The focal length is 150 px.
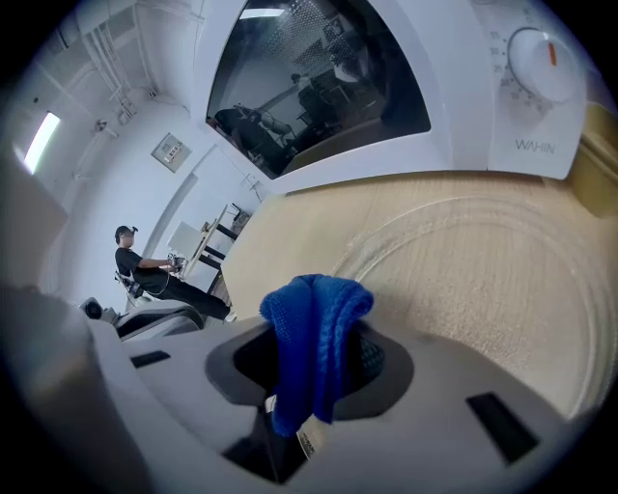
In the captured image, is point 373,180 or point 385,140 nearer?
point 385,140

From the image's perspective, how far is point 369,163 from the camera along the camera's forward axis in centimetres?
14.0

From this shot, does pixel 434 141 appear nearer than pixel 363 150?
Yes

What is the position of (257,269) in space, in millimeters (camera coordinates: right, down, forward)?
(-96, 46, 244)

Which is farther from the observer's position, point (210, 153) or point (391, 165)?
point (210, 153)

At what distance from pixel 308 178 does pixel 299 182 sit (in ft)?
0.092

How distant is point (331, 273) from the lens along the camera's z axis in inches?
5.62

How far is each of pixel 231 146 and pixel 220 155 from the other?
2.656 m

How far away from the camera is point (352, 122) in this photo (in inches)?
4.25

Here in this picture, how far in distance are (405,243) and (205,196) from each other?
2.857 meters

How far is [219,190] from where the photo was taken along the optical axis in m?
2.194

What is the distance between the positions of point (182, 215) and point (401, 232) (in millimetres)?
2949

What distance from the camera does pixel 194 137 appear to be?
1.730 metres

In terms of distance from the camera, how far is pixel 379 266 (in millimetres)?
114

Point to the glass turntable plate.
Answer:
(483, 281)

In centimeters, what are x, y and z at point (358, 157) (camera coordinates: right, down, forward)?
(4.9, -9.1, 14.0)

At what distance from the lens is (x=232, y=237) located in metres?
1.634

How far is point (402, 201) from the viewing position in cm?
13.0

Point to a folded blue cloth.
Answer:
[312,317]
